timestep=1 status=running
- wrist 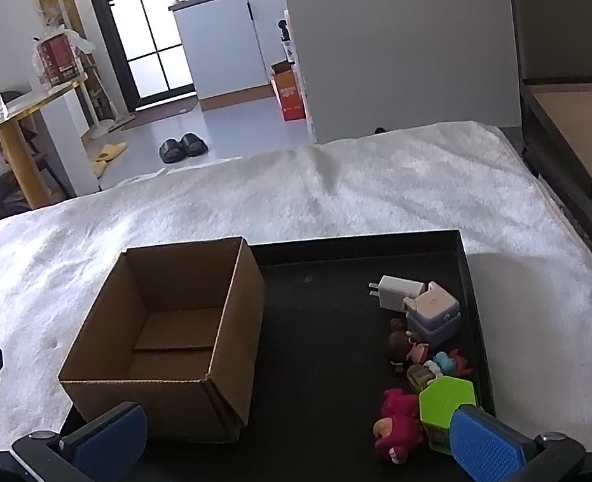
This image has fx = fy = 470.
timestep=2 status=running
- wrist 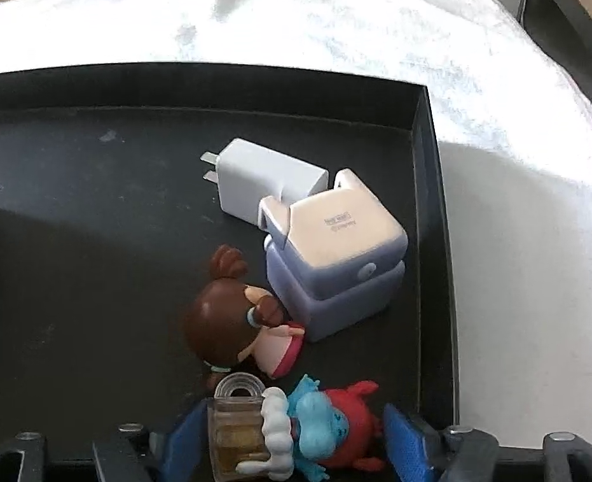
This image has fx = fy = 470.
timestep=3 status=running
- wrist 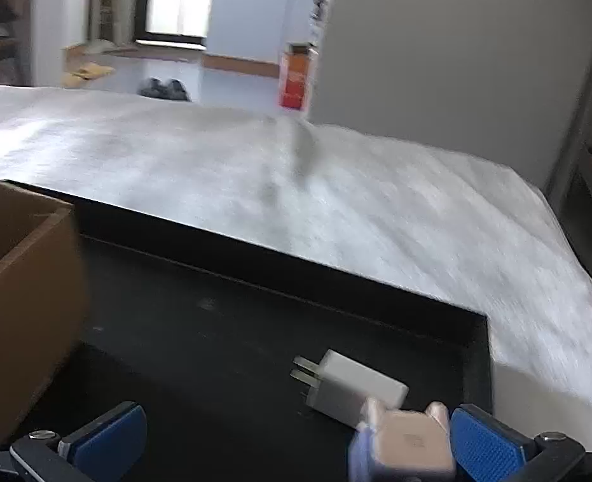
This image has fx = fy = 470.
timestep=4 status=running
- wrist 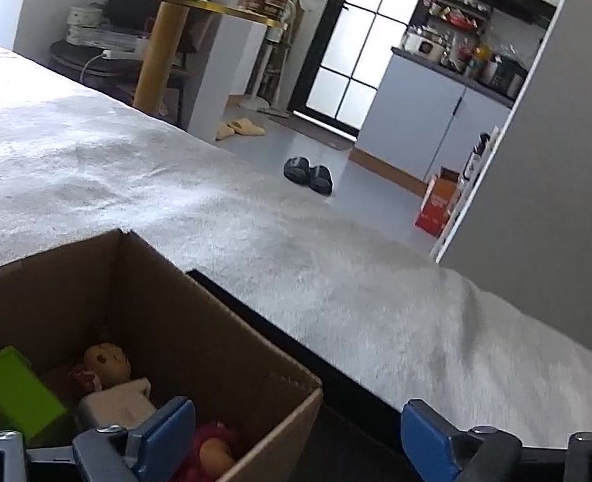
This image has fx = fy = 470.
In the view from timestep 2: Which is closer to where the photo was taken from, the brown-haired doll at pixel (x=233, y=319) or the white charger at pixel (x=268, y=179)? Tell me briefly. The brown-haired doll is closest.
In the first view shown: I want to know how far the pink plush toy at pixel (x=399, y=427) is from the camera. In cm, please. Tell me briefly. Close to 36.0 cm.
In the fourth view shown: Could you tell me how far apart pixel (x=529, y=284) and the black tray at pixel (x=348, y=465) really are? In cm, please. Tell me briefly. ~144.7 cm
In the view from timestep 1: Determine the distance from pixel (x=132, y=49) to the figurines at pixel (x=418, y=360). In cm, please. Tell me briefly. Roughly 362.2 cm.
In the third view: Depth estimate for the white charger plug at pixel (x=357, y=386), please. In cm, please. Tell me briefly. Estimated at 24.1 cm.
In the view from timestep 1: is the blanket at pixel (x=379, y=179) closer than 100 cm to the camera Yes
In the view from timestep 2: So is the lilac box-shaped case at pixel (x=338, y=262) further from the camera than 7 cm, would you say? Yes
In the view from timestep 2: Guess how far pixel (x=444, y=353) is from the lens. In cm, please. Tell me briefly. Estimated at 15.5 cm.
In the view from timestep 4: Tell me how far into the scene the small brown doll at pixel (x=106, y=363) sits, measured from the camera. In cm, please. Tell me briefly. That's 25.6 cm.
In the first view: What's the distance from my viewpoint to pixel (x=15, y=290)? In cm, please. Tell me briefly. Its depth is about 76.0 cm.
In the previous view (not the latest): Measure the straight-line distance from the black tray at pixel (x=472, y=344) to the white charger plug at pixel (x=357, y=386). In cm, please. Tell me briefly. Around 11.8 cm, point to point.
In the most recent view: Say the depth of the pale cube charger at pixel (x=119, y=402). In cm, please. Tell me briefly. 21.9 cm from the camera.
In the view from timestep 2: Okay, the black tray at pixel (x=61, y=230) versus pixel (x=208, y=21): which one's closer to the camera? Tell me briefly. That would be the black tray at pixel (x=61, y=230).
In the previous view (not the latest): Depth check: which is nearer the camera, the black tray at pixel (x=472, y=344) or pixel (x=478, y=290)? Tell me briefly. The closer one is the black tray at pixel (x=472, y=344).
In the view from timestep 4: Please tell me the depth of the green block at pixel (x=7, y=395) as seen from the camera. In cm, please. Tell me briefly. I'd estimate 19.2 cm.
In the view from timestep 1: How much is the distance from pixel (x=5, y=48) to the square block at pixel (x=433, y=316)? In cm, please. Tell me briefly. Somewhere around 218.1 cm.
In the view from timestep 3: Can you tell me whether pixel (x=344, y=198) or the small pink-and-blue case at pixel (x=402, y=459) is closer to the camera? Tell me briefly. The small pink-and-blue case at pixel (x=402, y=459) is in front.
